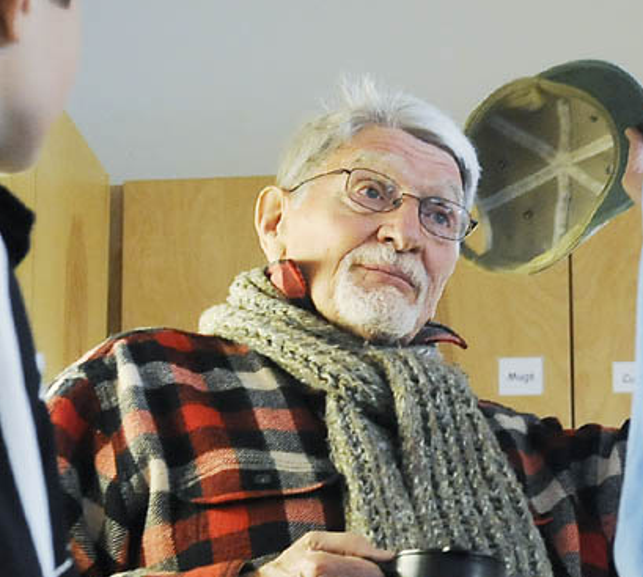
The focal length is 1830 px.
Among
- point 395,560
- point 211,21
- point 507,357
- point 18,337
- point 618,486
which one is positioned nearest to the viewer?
point 18,337

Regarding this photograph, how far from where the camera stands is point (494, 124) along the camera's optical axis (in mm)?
1940

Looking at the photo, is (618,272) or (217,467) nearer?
(217,467)

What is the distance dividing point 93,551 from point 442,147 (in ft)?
2.24

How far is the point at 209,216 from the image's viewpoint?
384cm

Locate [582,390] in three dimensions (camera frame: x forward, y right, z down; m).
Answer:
(3.59, 0.51, 0.20)

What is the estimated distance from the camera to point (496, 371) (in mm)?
3610

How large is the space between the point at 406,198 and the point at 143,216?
184cm

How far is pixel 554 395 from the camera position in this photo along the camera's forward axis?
3.60 m

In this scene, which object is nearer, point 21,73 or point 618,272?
point 21,73

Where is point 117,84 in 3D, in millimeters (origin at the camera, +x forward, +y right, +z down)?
(4423, -489, -489)

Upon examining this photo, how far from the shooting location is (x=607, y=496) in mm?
1943

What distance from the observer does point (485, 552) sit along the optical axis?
65.7 inches

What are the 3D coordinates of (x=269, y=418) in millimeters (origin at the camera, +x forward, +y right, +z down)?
(1852, -53, 132)

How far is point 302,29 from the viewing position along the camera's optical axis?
4.43 m

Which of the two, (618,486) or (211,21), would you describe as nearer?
(618,486)

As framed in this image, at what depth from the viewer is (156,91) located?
4.41m

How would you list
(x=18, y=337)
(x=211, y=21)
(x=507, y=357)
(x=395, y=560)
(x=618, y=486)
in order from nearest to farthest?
(x=18, y=337)
(x=395, y=560)
(x=618, y=486)
(x=507, y=357)
(x=211, y=21)

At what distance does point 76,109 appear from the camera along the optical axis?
442 cm

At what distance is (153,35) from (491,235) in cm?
257

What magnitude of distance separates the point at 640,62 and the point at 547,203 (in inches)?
97.2

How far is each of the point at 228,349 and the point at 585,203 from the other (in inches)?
16.0

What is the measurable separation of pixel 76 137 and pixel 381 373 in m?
1.96
